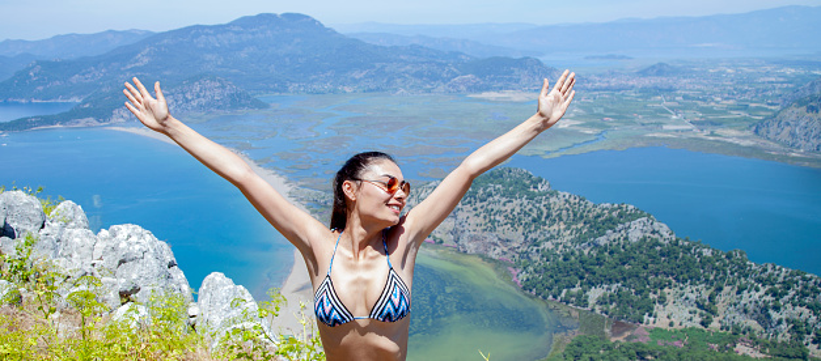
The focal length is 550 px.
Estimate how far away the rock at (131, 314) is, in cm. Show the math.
Endpoints: (114, 311), (149, 323)
Physical size ≈ 36.0 cm
Apparent size = √((149 - 114)² + (323 - 311)²) = 37 px
Depth = focal length × physical size / apparent size = 550 × 36.0 / 37 = 535.1 cm
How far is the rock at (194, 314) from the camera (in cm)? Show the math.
Endpoints: (194, 302), (194, 326)
Physical size ≈ 30.9 cm
Apparent size = 326 - 302 = 24 px
Depth = focal length × physical size / apparent size = 550 × 30.9 / 24 = 708.1 cm
